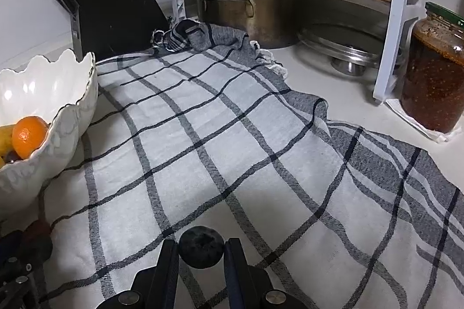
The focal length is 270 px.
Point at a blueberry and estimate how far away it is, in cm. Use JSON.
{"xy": [200, 245], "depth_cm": 11.5}
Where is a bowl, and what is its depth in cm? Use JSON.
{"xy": [60, 92], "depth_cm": 29.4}
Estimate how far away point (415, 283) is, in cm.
12.3
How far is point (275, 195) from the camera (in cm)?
19.4
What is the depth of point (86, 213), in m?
0.197
